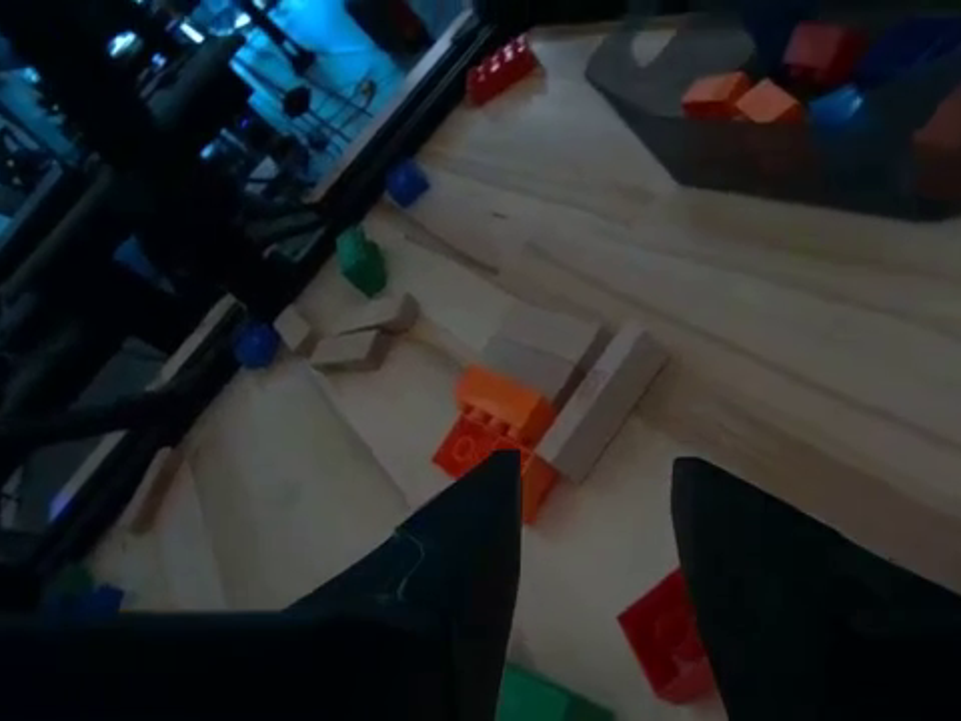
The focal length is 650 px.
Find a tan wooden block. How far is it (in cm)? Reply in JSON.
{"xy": [627, 367], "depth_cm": 30.3}
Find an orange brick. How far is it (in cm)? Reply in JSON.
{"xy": [717, 91], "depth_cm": 34.5}
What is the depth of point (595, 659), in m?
0.257
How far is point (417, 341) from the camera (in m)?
0.460
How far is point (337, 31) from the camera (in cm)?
365.5
